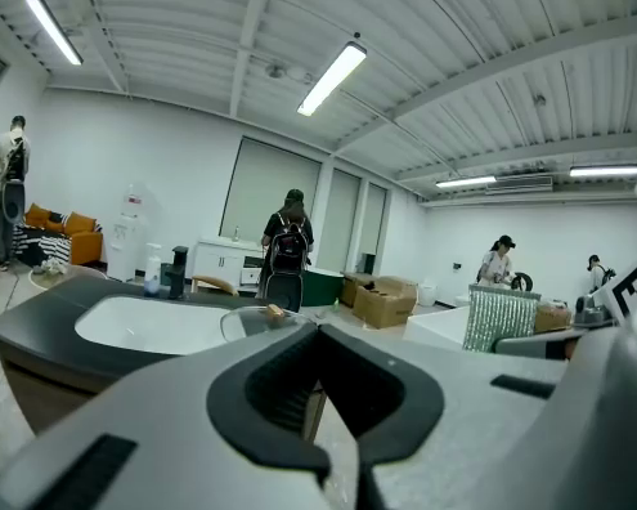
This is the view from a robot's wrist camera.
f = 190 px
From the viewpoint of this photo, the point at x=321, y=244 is 3.82 m away.
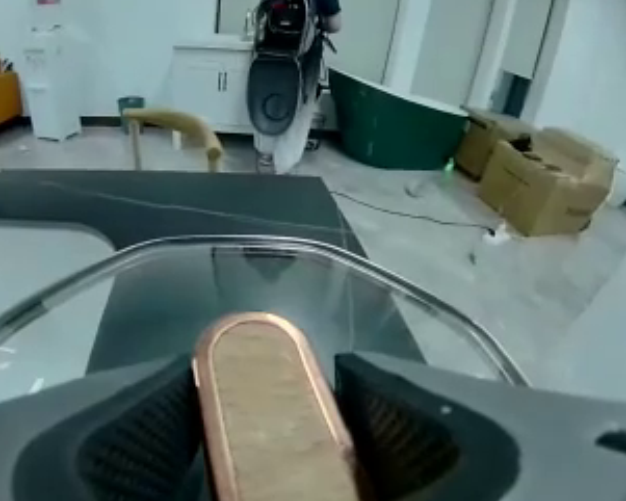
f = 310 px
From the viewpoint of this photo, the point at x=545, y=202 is 1.81 m away.
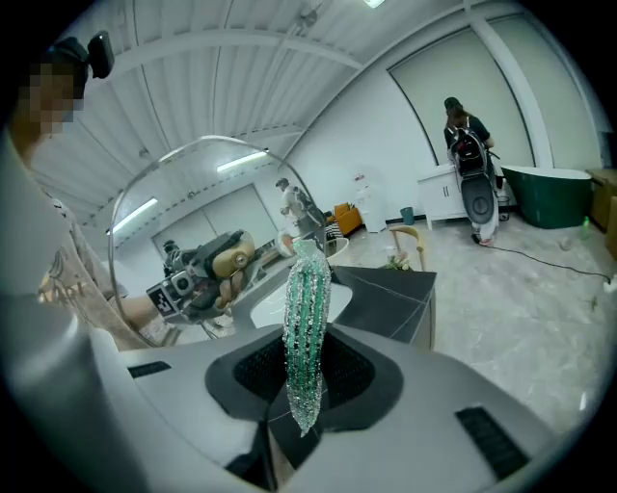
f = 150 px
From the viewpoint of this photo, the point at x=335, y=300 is 0.42 m away.
